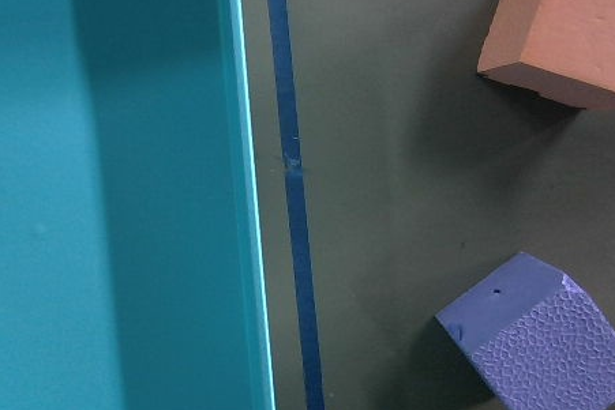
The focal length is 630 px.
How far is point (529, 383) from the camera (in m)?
0.299
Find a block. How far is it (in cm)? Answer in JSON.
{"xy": [532, 333], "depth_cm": 29.8}
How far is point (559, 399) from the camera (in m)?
0.299
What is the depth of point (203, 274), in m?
0.354
